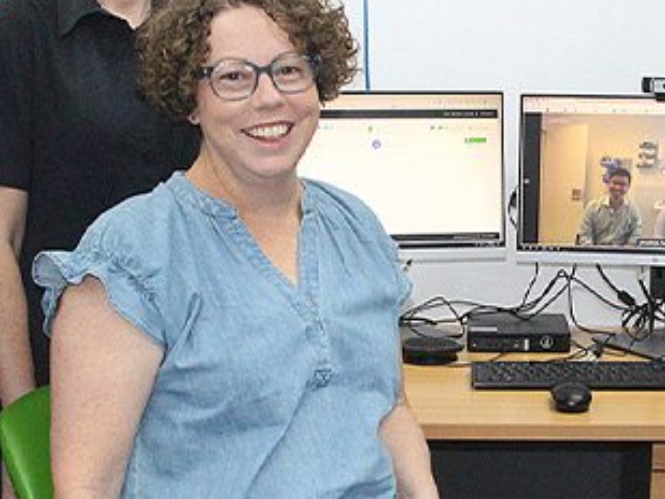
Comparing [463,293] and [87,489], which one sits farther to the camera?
[463,293]

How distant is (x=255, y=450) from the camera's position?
1504mm

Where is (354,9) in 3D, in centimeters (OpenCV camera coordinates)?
(5, -55, 272)

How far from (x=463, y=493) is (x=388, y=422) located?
3.44 feet

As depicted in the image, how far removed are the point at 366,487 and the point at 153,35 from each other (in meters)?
0.66

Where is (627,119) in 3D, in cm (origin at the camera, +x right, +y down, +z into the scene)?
(62, -27, 242)

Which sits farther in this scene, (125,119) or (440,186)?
(440,186)

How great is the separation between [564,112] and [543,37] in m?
0.30

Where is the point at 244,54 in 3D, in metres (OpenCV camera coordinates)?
(-0.11, -0.25, 1.54)

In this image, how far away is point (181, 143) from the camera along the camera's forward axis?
193 cm

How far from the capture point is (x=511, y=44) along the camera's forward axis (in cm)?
269

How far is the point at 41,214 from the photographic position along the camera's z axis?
1.91 m

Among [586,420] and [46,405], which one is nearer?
[46,405]

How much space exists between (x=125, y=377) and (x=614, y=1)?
164 centimetres

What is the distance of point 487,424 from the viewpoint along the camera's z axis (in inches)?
78.9

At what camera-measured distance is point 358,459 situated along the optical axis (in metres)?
1.55

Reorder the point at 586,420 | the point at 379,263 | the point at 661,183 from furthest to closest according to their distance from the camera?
the point at 661,183 → the point at 586,420 → the point at 379,263

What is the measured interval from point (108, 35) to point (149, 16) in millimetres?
126

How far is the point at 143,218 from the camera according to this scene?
1513 millimetres

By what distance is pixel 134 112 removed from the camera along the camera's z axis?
1.90m

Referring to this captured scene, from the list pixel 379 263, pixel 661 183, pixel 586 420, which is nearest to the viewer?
pixel 379 263

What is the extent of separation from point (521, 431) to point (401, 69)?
1.04m

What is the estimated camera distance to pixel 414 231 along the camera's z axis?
251 cm
